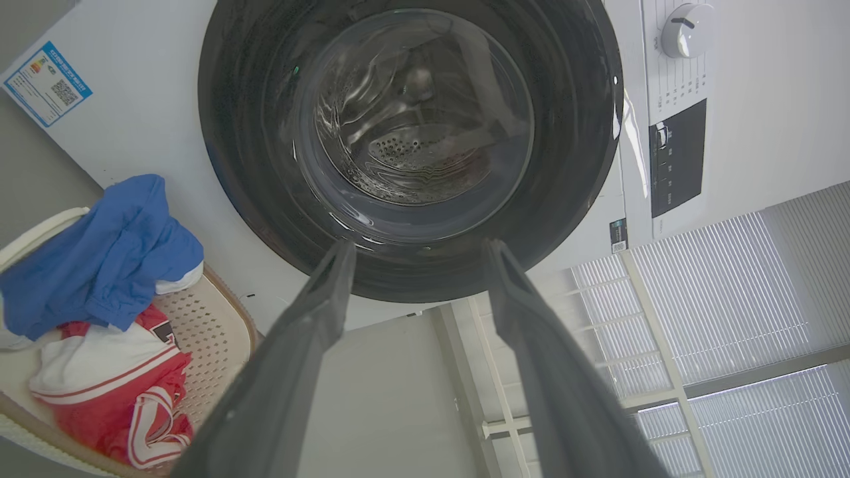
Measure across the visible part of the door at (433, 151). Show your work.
Actual size: about 49.7 cm
Endpoints: (208, 151), (614, 151)
Size in pixels = 614 - 208 = 406 px
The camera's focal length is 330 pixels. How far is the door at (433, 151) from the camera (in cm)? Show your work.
Depth = focal length * actual size / size in pixels = 330 * 49.7 / 406 = 40.4 cm
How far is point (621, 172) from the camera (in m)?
0.452
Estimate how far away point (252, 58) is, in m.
0.348
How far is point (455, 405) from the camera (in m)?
1.712
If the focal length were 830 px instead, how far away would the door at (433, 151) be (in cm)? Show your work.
Depth = focal length * actual size / size in pixels = 830 * 49.7 / 406 = 101.6 cm
